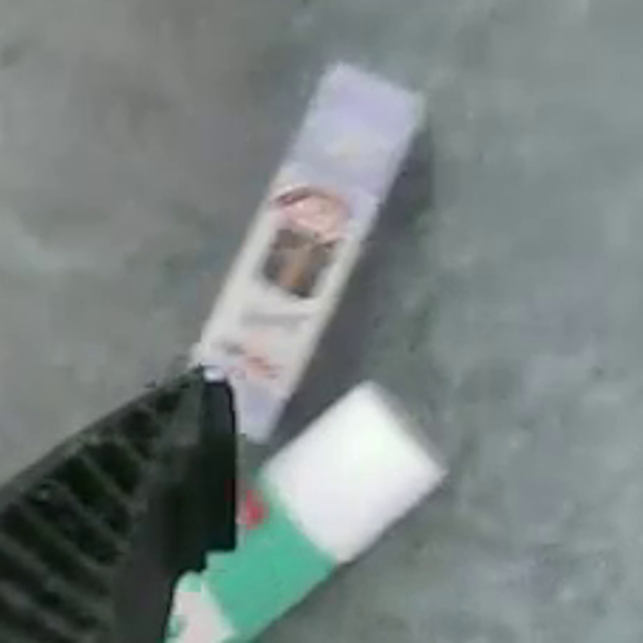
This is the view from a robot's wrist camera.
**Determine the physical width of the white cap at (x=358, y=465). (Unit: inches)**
1.0 inches

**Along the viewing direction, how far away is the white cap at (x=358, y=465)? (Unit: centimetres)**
20.3 centimetres

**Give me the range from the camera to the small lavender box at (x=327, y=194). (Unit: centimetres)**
20.0 centimetres

